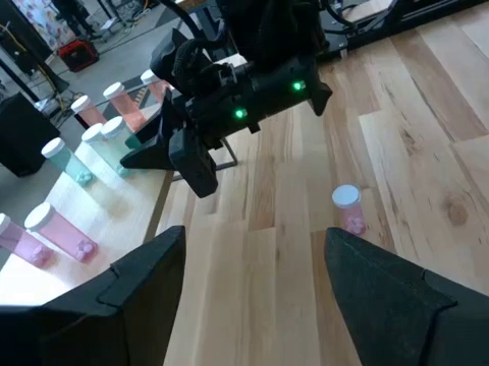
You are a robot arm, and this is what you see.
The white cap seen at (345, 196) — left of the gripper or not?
no

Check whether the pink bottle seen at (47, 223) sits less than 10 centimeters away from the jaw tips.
no

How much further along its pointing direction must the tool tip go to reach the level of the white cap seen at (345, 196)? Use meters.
0.215

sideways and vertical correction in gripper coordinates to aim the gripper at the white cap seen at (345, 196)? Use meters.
right: 0.105, down: 0.070

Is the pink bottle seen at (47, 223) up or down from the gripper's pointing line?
down

